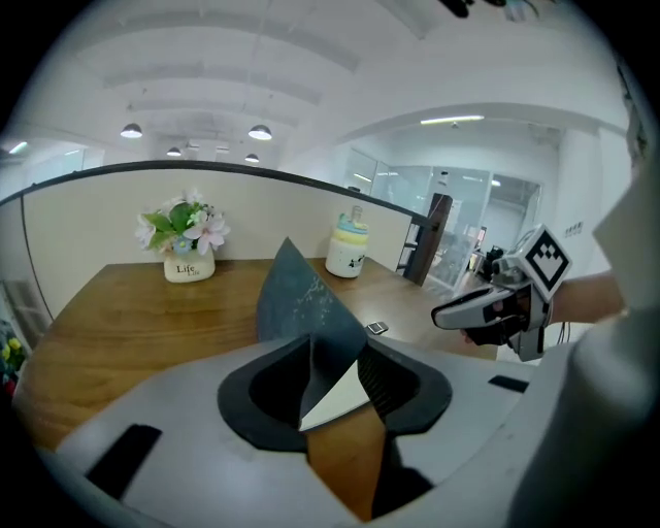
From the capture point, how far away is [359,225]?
0.425 metres

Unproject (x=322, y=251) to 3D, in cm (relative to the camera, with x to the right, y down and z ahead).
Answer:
(-4.5, -4.0, 59.3)

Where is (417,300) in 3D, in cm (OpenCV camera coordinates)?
(24.6, 11.6, 42.0)

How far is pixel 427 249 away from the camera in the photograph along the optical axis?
4.137ft

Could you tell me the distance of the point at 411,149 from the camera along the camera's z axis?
3.092 m

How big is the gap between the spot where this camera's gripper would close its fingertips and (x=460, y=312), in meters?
0.147

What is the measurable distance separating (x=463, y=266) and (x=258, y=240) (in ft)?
11.039

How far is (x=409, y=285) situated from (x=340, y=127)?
10.420ft

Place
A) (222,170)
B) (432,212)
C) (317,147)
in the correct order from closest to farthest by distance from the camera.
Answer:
1. (222,170)
2. (432,212)
3. (317,147)

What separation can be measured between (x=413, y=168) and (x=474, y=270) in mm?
3152

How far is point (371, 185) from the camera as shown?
3828 mm

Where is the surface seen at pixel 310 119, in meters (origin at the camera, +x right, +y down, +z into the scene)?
(-0.584, -3.609, 3.086)

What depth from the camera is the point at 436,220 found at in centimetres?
120.8

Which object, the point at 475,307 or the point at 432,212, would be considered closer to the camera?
the point at 475,307

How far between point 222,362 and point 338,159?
3.893 meters

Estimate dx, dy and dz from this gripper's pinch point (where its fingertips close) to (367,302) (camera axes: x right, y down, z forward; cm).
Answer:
(7.5, 4.9, 26.1)

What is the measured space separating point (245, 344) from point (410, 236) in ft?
4.013

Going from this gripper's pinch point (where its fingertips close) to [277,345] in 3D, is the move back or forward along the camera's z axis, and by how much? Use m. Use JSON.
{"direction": "back", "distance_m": 0.022}

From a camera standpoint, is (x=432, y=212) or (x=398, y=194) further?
(x=398, y=194)

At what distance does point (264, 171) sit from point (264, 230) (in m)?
0.177

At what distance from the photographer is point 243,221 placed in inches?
15.98

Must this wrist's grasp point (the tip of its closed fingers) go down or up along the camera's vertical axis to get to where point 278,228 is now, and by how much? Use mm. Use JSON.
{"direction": "up", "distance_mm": 158}

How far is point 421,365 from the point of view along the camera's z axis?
6.2 cm

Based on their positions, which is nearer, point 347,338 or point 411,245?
point 347,338

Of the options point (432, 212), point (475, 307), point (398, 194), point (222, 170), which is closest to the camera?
point (475, 307)

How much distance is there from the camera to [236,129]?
11.592 ft

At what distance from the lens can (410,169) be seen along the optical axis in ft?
10.957
